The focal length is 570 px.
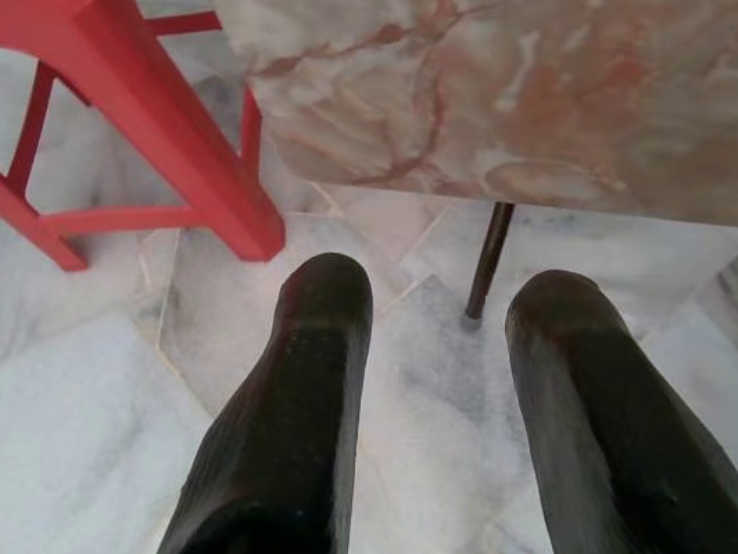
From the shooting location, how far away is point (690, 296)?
71.4 centimetres

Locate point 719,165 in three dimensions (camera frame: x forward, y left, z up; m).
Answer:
(0.420, -0.272, 0.086)

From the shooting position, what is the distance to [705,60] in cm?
33.4

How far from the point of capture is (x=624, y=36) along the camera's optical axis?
33.0 cm

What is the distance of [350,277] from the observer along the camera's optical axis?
0.100 m

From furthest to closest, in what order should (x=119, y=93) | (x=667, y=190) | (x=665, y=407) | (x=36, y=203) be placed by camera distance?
(x=36, y=203) → (x=119, y=93) → (x=667, y=190) → (x=665, y=407)

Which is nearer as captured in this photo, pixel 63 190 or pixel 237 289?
pixel 237 289

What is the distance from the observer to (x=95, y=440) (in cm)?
75.4

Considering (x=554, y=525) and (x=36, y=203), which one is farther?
(x=36, y=203)

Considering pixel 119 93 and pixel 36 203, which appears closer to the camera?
pixel 119 93

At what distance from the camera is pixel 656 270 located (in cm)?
73.3

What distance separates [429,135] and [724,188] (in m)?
0.247

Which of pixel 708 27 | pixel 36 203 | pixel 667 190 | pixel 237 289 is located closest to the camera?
pixel 708 27

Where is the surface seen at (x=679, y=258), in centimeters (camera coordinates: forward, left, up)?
(73.5, -41.7, 2.4)

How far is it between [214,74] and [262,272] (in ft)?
1.237

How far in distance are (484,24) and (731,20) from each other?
0.461ft

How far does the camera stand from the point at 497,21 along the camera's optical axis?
0.340m

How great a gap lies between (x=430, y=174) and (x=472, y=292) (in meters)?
0.212

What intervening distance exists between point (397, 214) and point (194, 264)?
0.302 m

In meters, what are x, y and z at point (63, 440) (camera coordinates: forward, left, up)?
(0.762, 0.406, -0.217)

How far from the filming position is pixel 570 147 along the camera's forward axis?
0.436 meters

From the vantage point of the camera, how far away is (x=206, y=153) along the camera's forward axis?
24.69 inches

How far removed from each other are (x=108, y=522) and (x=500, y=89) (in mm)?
685
